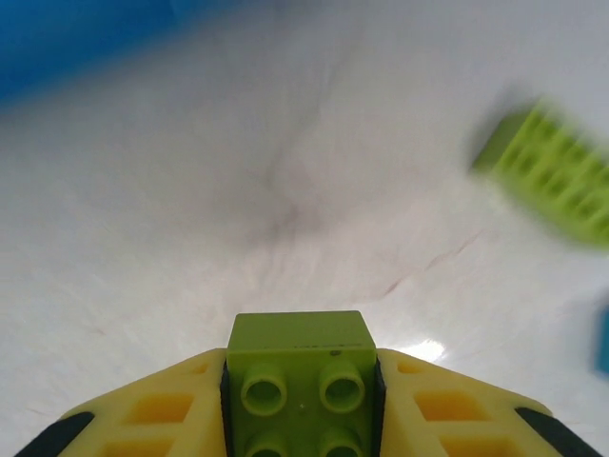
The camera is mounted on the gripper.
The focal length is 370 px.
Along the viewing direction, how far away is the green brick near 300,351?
Approx. 7.5 cm.

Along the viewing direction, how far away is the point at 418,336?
Approx. 16.7 cm.

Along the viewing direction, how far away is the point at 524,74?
Approx. 15.9 cm.

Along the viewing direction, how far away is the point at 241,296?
Approx. 15.9 cm.

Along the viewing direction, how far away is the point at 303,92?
Approx. 15.3 cm.

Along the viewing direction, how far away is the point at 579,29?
Approx. 15.9 cm.

